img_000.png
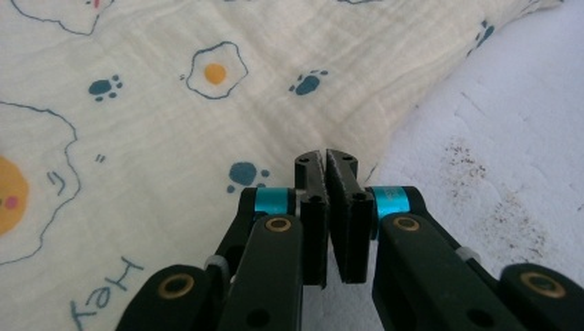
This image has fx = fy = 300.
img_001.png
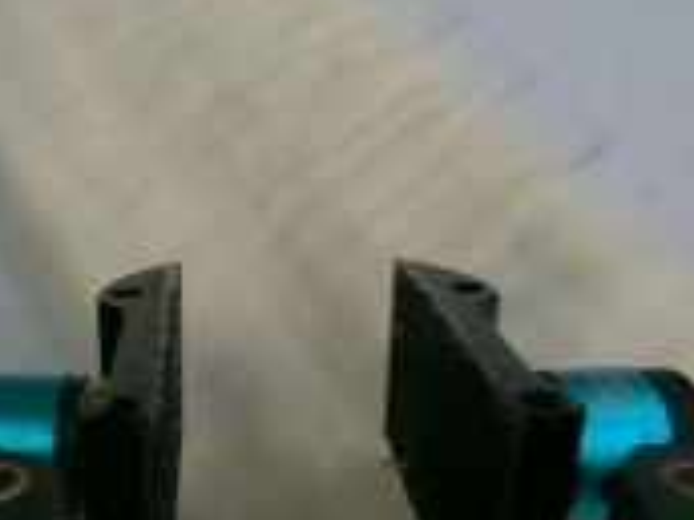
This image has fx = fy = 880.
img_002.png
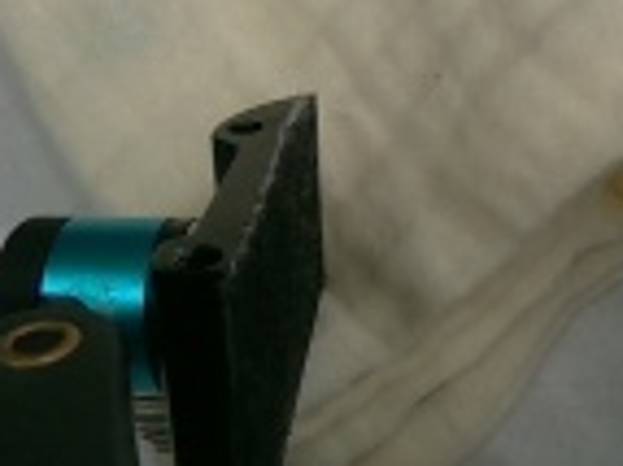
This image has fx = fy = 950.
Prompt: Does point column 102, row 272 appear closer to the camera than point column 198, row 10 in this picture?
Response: Yes

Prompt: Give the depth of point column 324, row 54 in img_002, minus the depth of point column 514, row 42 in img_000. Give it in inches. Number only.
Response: -1.3

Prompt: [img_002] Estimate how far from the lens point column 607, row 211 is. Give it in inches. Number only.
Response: 3.8

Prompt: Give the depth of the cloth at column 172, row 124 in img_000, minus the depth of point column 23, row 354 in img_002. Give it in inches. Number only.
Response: 2.5

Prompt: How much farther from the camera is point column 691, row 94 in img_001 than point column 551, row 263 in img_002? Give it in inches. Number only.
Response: 3.3

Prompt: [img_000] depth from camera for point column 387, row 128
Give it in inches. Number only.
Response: 4.2

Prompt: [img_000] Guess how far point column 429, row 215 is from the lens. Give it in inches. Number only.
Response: 3.0

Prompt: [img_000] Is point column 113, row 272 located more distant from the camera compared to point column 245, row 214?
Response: Yes

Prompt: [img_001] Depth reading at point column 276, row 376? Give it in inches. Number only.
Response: 5.5

